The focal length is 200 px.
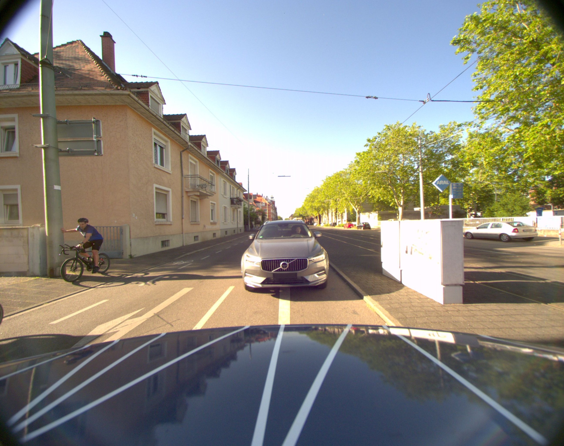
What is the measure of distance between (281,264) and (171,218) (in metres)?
11.4

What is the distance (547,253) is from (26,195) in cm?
2386

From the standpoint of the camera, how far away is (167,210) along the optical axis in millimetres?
12492

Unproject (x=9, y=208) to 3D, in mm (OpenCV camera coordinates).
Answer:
(-13310, -785, 9631)

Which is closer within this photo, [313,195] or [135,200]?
[135,200]

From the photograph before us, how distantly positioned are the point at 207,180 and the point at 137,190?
30.3 feet

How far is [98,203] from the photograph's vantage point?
30.3 ft

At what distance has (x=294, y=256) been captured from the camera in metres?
4.04

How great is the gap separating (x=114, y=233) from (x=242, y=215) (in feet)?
79.2

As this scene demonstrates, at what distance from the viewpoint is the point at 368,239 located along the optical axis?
1579cm

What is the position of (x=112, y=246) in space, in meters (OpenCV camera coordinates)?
(-7.82, 0.97, 9.09)

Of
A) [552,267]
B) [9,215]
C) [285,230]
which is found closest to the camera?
[285,230]

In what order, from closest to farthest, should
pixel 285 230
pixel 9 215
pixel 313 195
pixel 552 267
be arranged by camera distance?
pixel 285 230
pixel 552 267
pixel 9 215
pixel 313 195

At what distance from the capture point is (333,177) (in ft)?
164

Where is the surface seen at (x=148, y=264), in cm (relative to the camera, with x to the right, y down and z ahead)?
(-591, 174, 870)

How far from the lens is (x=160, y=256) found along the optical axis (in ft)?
34.5

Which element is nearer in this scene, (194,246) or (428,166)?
(194,246)

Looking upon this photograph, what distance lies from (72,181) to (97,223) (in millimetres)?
2239

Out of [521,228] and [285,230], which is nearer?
[285,230]

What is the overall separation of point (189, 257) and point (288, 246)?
26.0 feet

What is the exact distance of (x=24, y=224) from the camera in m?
9.27

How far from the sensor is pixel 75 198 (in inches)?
363

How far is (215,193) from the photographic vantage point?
20499 millimetres
